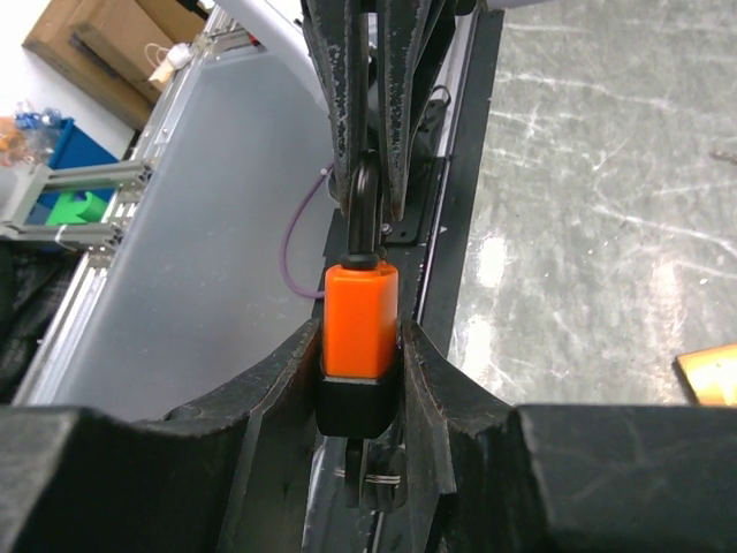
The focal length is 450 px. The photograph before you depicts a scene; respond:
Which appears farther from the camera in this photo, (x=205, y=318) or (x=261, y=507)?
(x=205, y=318)

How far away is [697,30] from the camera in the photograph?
1.538 feet

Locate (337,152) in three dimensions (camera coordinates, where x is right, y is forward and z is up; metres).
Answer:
(-0.010, 0.121, 0.032)

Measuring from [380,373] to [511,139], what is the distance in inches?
17.74

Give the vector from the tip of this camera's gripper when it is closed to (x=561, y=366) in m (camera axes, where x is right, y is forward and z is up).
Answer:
(0.163, 0.236, -0.061)

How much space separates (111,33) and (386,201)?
235.0cm

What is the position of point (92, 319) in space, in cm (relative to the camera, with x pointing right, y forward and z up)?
(-41.4, 65.5, -6.6)

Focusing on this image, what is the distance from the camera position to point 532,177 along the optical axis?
47.3cm

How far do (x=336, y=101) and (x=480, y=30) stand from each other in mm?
579

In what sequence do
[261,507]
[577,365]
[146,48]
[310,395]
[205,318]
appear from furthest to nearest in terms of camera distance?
[146,48], [205,318], [577,365], [310,395], [261,507]

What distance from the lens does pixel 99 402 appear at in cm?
57.8

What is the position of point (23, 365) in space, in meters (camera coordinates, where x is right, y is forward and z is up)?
(-0.615, 0.780, -0.159)

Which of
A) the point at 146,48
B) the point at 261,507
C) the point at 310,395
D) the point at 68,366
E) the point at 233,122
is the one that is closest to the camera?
the point at 261,507

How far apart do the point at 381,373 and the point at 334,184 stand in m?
0.48

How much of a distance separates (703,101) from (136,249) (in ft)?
2.41

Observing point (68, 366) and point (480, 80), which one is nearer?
point (480, 80)

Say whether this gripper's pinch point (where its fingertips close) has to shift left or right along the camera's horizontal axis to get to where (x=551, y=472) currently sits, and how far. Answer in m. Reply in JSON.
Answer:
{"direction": "right", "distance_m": 0.017}

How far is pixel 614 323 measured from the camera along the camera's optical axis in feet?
1.26

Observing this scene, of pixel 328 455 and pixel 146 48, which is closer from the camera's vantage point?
pixel 328 455

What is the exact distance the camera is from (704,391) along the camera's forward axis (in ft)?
1.07

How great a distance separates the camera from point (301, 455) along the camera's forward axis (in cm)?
10.0

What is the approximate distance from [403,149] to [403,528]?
36.3 cm

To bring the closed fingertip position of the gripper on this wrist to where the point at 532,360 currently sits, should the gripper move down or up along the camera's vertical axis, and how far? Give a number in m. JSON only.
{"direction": "down", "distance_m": 0.057}

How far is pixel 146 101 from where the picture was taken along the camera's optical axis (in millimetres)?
2260

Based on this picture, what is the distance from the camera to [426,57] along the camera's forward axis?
146 millimetres

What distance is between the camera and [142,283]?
64.2 cm

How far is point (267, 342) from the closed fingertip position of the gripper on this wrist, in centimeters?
38.6
